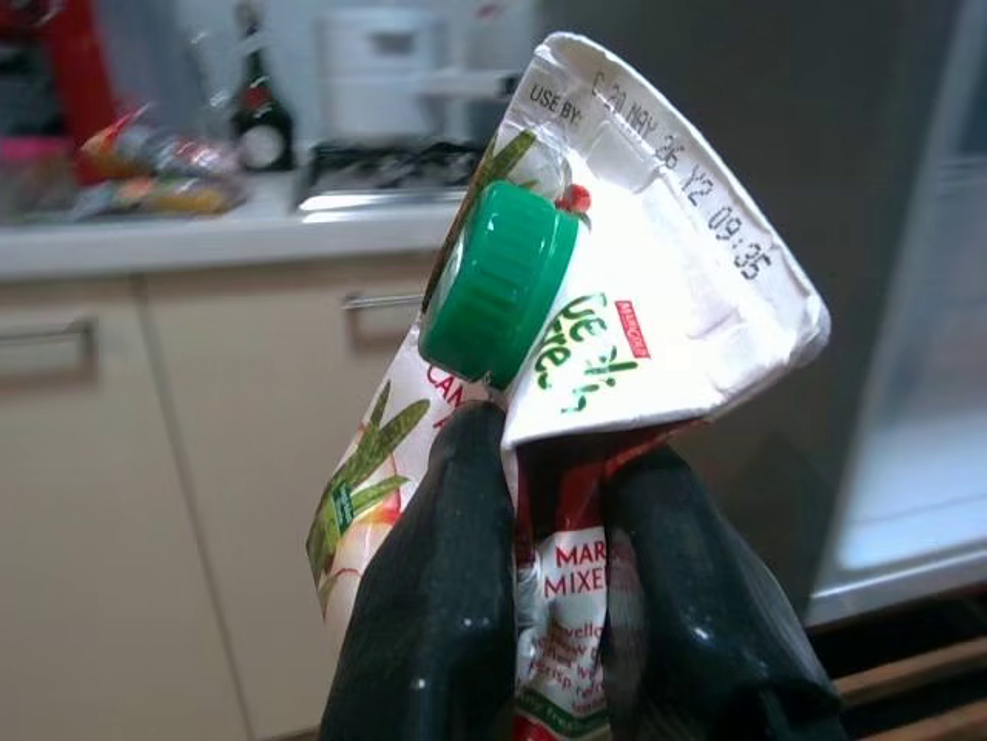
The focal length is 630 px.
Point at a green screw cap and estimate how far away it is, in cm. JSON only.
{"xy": [501, 284], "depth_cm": 8.1}
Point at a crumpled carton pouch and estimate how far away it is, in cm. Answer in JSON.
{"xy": [617, 331], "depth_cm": 7.6}
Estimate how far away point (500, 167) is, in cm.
9.9
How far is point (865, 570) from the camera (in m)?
0.325
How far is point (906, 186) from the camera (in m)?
0.231
